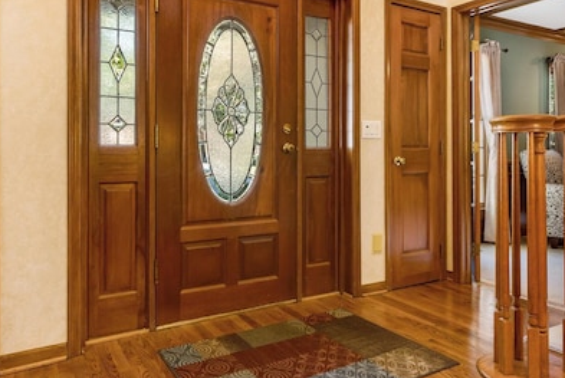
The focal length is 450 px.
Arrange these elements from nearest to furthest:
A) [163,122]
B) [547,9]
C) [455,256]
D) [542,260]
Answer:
[542,260]
[163,122]
[455,256]
[547,9]

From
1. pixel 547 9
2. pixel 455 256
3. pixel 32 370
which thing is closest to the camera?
pixel 32 370

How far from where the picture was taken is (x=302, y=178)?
291 cm

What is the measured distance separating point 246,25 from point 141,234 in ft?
4.49

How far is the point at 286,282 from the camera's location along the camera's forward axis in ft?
9.57

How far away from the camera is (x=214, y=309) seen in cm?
266

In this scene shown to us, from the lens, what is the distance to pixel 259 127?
8.91ft

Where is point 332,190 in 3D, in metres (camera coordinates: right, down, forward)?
(0.33, 0.00, 3.09)

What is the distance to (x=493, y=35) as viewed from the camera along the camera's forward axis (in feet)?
19.4

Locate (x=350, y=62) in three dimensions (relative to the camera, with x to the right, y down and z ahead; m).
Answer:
(0.44, -0.84, 2.98)

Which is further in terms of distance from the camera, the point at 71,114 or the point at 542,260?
the point at 71,114

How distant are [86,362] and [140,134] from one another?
1.15 meters

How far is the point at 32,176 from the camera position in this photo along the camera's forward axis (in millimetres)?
1969

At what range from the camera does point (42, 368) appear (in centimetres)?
201

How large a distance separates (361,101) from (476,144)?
1147 millimetres

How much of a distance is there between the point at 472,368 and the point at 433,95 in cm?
196

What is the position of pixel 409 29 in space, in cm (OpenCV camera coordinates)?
(90, -115, 325)

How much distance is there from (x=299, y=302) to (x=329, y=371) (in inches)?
35.2

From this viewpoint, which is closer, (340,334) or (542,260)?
(542,260)

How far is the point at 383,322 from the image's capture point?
268cm

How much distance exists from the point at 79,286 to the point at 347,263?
5.66ft

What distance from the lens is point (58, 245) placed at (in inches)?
80.8
